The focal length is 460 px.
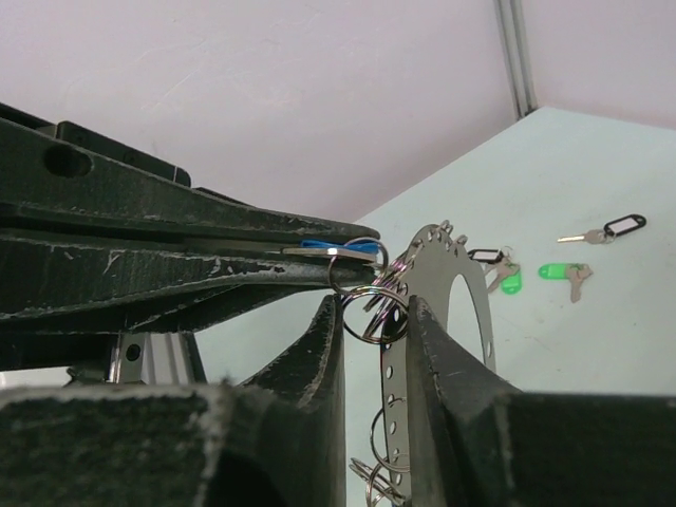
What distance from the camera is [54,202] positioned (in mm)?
107

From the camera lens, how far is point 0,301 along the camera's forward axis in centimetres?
10.2

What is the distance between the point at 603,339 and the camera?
390mm

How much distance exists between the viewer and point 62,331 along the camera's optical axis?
13.3cm

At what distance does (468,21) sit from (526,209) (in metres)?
0.368

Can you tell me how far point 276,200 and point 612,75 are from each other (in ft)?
1.796

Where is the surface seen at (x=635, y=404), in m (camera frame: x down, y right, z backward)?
(0.011, 0.022, -0.032)

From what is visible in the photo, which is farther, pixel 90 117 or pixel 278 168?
pixel 278 168

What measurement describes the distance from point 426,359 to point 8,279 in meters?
0.090

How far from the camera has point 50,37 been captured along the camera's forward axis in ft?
1.834

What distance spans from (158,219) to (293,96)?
2.022 ft

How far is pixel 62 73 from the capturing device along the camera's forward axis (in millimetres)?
577

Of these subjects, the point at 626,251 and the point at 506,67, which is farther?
the point at 506,67

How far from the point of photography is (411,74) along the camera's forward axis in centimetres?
74.2

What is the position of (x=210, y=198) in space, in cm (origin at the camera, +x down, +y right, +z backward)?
(-1.4, -3.2, -12.1)

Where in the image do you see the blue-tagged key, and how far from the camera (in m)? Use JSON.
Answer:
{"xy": [337, 248], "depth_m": 0.130}

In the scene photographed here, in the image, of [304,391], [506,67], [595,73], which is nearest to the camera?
[304,391]

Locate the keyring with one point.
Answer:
[458, 285]

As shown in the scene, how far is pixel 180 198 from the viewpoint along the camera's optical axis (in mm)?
118
